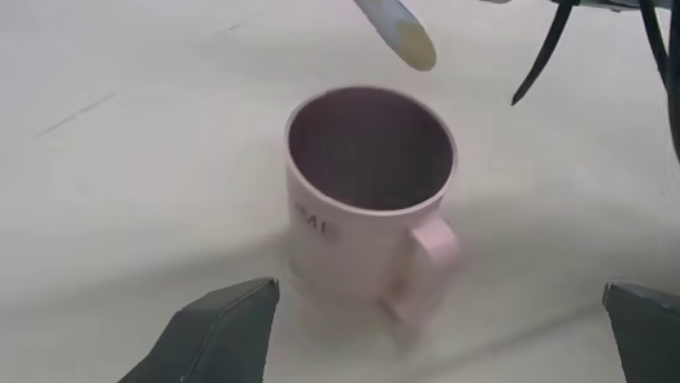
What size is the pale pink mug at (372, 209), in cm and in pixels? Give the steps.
Actual span ≈ 11.6 cm
Edge pixels: (370, 87), (375, 300)
Span in pixels = sqrt((375 - 370)^2 + (300 - 87)^2) = 213 px
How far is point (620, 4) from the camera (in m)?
0.22
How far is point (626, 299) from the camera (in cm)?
9.5
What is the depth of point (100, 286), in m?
0.28
